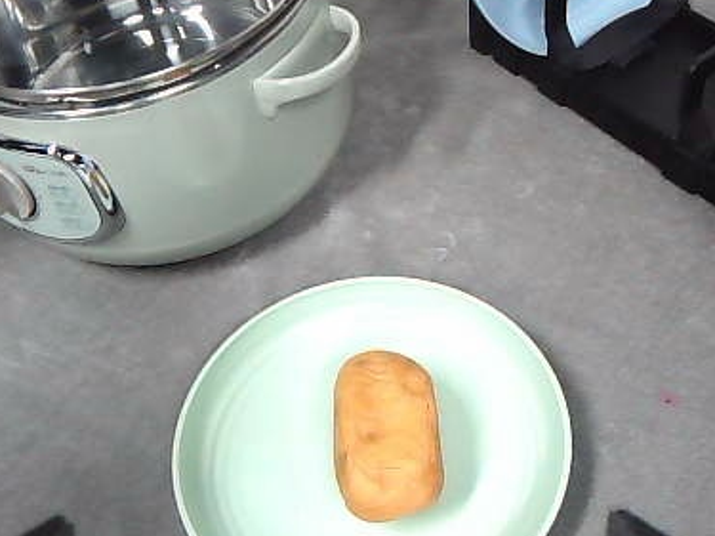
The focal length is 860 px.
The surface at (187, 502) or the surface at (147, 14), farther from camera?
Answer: surface at (147, 14)
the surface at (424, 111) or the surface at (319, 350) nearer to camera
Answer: surface at (319, 350)
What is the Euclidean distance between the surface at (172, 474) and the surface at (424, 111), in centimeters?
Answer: 31.5
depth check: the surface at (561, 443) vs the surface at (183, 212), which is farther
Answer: surface at (183, 212)
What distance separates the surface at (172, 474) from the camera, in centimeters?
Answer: 42.2
